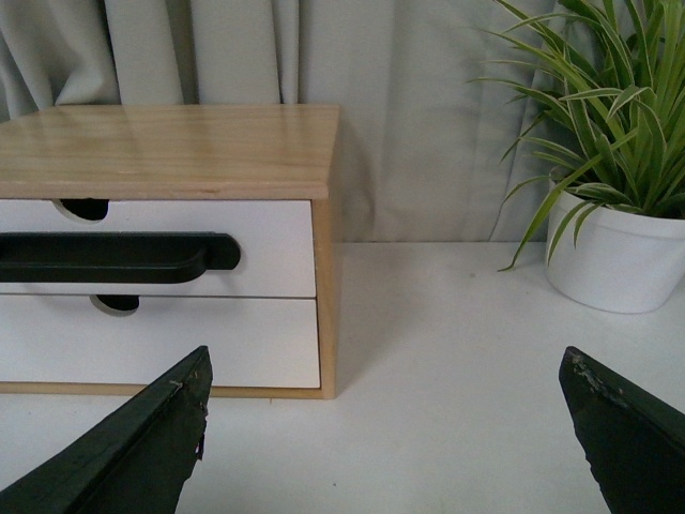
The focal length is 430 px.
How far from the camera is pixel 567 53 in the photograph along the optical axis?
0.448 metres

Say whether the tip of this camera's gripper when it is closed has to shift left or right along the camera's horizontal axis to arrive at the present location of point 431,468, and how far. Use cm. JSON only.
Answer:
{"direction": "right", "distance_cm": 6.2}

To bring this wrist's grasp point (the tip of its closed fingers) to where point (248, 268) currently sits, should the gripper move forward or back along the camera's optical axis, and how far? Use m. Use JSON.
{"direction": "forward", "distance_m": 0.210}

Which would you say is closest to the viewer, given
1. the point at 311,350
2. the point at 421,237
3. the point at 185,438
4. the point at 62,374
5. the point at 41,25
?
the point at 185,438

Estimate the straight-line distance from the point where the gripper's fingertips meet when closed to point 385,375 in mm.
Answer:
325

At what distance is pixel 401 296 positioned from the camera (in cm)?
52.3

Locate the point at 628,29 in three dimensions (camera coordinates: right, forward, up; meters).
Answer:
(0.310, 0.458, 0.253)

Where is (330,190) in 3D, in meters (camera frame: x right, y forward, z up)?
(-0.009, 0.295, 0.050)

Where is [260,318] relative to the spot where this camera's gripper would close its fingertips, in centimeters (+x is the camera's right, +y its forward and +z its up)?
(-7.3, 23.6, -2.2)

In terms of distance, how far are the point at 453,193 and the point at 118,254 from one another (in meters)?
0.433

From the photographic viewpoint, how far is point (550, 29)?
454 millimetres

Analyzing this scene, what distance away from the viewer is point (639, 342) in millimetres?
448

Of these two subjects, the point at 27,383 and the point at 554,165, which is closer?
the point at 27,383

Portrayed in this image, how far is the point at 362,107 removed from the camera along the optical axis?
518 millimetres

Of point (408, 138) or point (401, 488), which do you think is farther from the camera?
point (408, 138)

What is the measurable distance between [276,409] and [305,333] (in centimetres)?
8.6

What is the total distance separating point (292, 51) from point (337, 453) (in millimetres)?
418

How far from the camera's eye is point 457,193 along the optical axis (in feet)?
1.916

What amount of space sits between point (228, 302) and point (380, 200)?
32.0 cm

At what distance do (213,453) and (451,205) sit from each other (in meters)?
0.428

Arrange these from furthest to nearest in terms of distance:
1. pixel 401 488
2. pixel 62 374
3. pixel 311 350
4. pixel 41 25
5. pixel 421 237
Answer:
pixel 421 237, pixel 41 25, pixel 62 374, pixel 311 350, pixel 401 488

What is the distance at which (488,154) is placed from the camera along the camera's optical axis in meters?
0.551

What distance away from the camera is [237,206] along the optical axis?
0.943 ft

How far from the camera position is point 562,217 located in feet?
1.555

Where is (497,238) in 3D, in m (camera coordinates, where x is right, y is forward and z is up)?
(0.226, 0.622, 0.035)

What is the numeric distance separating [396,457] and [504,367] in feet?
0.500

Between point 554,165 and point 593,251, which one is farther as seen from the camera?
point 554,165
